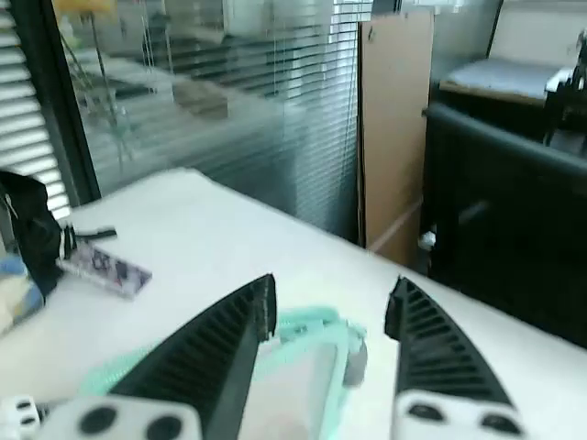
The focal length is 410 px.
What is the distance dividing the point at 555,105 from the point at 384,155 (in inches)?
16.34

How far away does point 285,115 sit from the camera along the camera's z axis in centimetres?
97.9

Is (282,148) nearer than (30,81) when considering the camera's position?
No

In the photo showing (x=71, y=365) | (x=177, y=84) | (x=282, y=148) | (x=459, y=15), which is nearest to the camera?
(x=71, y=365)

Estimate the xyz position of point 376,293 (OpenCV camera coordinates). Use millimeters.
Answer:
(92, 92, 515)

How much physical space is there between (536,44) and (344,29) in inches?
35.50

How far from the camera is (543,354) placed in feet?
1.454

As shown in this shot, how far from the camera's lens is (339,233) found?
1359 millimetres

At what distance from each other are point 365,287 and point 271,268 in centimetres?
12.6

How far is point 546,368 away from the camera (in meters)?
0.427

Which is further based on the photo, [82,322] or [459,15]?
[459,15]

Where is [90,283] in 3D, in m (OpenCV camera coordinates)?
(-0.261, 0.078, 0.510)

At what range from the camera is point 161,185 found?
72.9 cm

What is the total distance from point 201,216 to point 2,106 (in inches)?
11.82

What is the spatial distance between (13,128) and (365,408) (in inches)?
22.78

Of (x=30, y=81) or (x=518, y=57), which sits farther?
(x=518, y=57)

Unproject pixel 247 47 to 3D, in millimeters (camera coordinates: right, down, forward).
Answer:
(-110, -344, 823)

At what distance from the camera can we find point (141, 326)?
45.7 centimetres

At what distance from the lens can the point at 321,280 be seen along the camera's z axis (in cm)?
53.2

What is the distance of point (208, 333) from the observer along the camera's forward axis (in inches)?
4.07

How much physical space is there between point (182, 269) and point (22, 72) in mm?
346

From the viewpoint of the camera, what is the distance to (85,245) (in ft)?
1.690

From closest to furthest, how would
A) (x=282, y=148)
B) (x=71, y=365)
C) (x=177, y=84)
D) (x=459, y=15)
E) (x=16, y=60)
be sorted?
(x=71, y=365) → (x=16, y=60) → (x=177, y=84) → (x=282, y=148) → (x=459, y=15)
